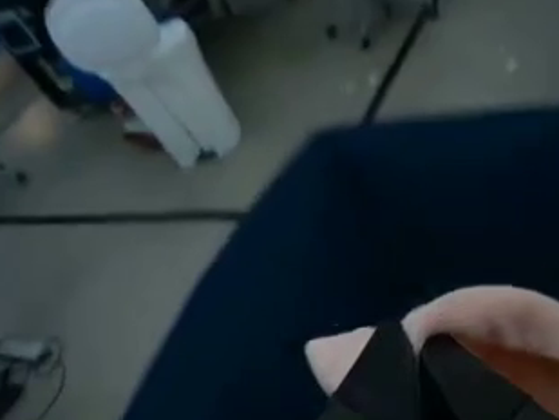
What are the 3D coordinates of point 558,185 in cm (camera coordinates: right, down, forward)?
(24.1, -2.2, 48.0)

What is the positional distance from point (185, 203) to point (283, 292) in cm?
218.9

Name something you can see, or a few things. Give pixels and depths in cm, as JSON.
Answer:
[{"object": "bin", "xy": [386, 247], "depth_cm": 61.8}]

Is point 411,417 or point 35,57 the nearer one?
point 411,417

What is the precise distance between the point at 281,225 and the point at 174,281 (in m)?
1.85

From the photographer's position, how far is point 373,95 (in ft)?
8.47

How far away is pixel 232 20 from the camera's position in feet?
13.29

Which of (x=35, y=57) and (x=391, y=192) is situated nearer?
(x=391, y=192)

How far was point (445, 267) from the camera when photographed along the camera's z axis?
0.59 meters

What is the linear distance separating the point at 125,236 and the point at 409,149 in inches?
91.92

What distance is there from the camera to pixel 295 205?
53.8cm

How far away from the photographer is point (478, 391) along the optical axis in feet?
0.24

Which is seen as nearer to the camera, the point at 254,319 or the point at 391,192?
the point at 254,319

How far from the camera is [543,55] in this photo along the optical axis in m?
2.22

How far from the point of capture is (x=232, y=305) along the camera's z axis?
0.47 metres

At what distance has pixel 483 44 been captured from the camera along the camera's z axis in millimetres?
2500

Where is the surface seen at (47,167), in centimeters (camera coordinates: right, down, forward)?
(-133.4, -24.0, 369.6)

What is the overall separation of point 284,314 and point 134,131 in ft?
9.51
